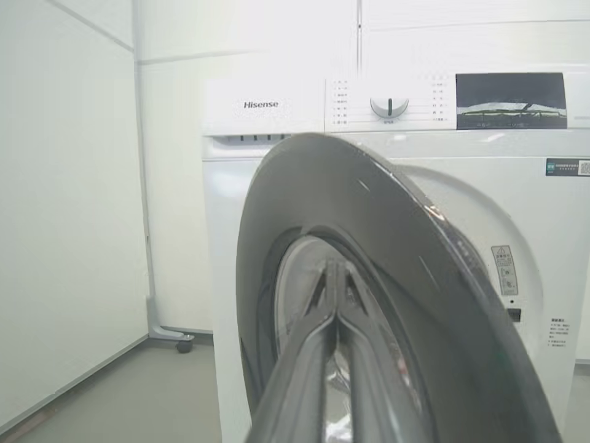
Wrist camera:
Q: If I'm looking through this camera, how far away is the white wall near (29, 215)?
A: 88.7 centimeters
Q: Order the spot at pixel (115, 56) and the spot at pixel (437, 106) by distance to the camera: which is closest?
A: the spot at pixel (437, 106)
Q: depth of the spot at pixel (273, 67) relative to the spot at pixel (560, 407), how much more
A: 63.9 centimeters
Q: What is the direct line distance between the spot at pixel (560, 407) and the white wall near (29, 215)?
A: 127.5 centimeters
